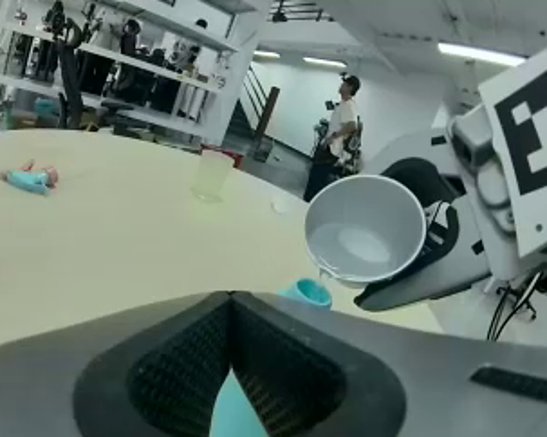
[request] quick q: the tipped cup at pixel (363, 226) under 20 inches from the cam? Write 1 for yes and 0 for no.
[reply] 1
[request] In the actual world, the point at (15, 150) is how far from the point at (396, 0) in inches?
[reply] 154.0
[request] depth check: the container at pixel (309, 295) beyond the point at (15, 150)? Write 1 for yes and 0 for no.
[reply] 0
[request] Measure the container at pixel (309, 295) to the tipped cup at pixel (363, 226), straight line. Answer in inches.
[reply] 2.8
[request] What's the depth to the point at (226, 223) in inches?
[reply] 20.8
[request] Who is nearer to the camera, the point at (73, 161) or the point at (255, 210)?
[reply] point at (73, 161)
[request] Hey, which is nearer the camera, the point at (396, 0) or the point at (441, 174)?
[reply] point at (441, 174)
